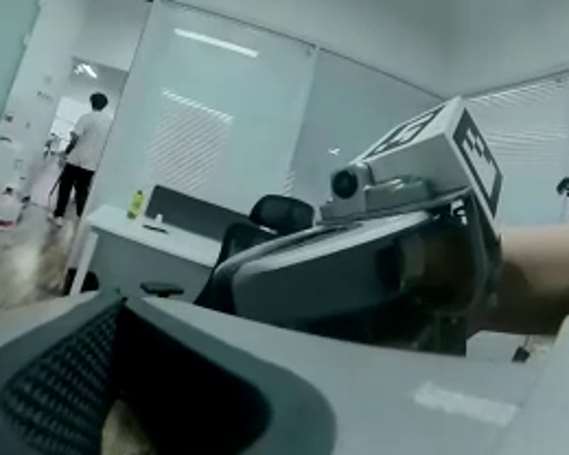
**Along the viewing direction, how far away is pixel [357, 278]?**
15.6 cm.

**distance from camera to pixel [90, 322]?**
8.7 cm.

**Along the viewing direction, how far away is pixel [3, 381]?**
5.0 cm.

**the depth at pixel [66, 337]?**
7.5 cm.

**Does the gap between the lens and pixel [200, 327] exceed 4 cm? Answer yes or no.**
Yes.

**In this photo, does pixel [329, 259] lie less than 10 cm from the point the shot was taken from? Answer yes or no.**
No.

